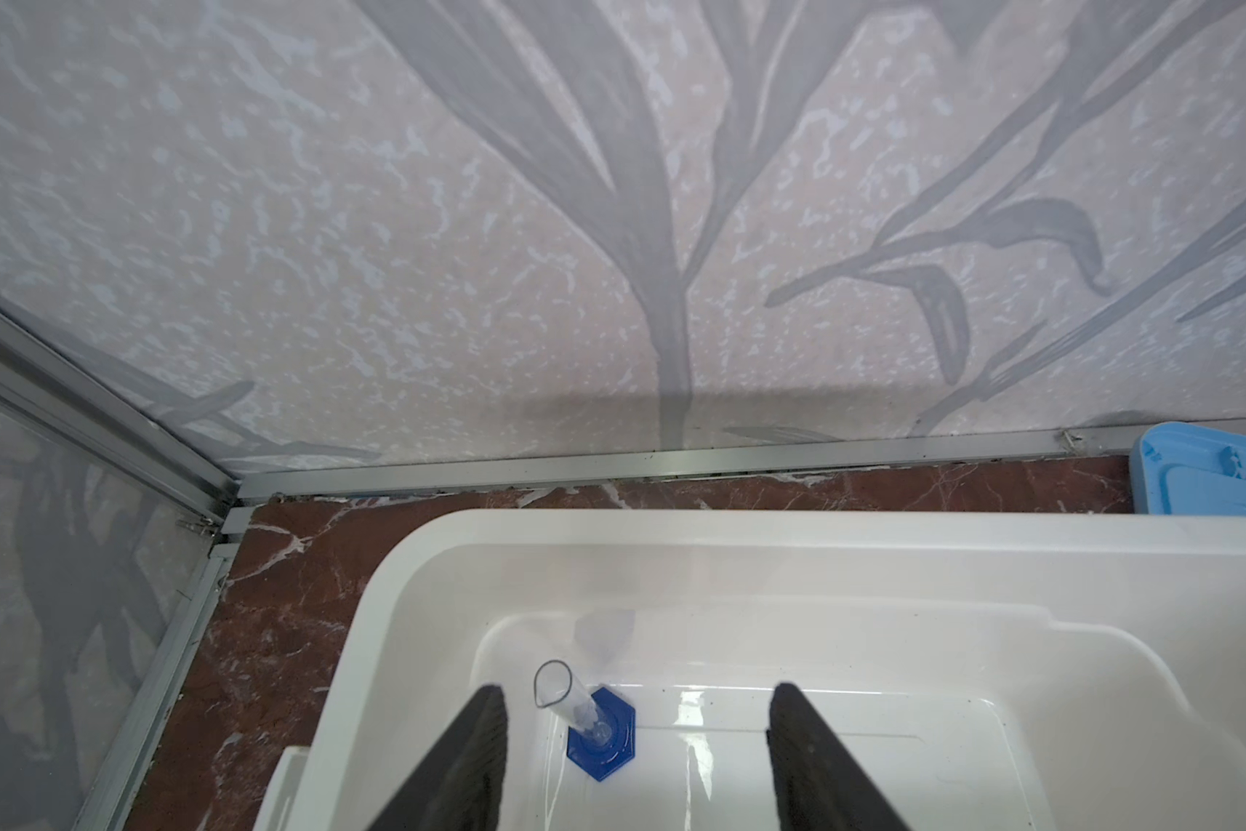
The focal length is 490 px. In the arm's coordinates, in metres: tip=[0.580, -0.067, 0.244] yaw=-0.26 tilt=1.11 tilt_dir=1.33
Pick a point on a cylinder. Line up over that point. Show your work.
Cylinder: pixel (602, 736)
Going straight down, the gripper lands at: (653, 787)
Offset right in the picture: about -0.029 m
Offset up in the picture: about 0.022 m
Picture right, in the arm's axes = (cos(yaw), sin(yaw)) = (cos(-0.26), sin(-0.26)) = (0.966, -0.257)
Picture up, in the arm's axes = (-sin(yaw), cos(yaw)) = (0.257, 0.966)
Move = offset right * picture right + offset up * picture up = -0.029 * (0.966, -0.257) + 0.022 * (0.257, 0.966) = (-0.022, 0.029) m
New position = tip + move = (0.580, -0.067) + (-0.022, 0.029) = (0.558, -0.038) m
Distance to move = sqrt((-0.022)^2 + 0.029^2) = 0.036 m
Lined up already (within 0.02 m)? 0.036 >= 0.02, so no
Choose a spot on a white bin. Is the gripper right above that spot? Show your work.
White bin: pixel (411, 575)
Going straight down, the gripper lands at: (653, 787)
Offset right in the picture: about -0.078 m
Offset up in the picture: about 0.049 m
Picture right, in the arm's axes = (cos(yaw), sin(yaw)) = (cos(-0.26), sin(-0.26)) = (0.966, -0.257)
Picture up, in the arm's axes = (-sin(yaw), cos(yaw)) = (0.257, 0.966)
Move = offset right * picture right + offset up * picture up = -0.078 * (0.966, -0.257) + 0.049 * (0.257, 0.966) = (-0.063, 0.067) m
New position = tip + move = (0.580, -0.067) + (-0.063, 0.067) = (0.517, 0.000) m
Distance to move = sqrt((-0.063)^2 + 0.067^2) = 0.092 m
Lined up (within 0.02 m)? 0.092 >= 0.02, so no
